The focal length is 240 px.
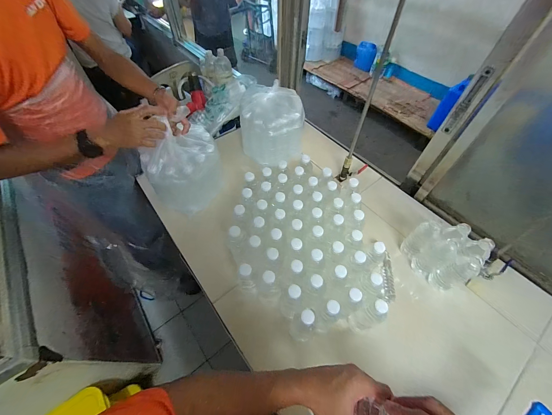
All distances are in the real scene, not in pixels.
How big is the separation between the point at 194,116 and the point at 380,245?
1.068m

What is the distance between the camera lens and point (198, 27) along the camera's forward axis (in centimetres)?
217.9

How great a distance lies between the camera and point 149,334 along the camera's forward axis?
1.257 metres

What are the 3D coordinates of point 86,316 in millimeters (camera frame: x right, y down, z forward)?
(-645, 372, 806)

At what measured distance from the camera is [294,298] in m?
0.511

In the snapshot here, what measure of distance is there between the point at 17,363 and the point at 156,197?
1.598 feet

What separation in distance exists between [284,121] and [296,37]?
0.414m

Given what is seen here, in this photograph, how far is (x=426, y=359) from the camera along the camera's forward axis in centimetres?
60.1

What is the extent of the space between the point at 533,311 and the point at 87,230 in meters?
1.611

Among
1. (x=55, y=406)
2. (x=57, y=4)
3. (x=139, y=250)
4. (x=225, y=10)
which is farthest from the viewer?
(x=225, y=10)

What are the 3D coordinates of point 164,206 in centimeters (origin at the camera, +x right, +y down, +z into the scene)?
(-36.3, -0.2, 76.9)

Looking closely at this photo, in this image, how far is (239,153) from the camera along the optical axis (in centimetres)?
106.9

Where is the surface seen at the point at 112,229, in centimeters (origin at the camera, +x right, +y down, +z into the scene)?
(-70.1, 9.5, 101.6)

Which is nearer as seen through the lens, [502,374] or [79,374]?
[502,374]

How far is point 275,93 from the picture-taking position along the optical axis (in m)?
0.905

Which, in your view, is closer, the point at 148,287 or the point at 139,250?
the point at 139,250

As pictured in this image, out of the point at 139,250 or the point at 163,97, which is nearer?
the point at 163,97

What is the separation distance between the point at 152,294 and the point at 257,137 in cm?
110.0

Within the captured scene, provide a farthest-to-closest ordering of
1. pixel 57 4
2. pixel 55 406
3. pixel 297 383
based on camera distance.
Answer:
pixel 55 406 > pixel 57 4 > pixel 297 383

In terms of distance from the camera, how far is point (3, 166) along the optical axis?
576mm

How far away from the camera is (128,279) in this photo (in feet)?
4.181

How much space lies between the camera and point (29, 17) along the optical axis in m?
0.537

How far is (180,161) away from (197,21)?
2.134m
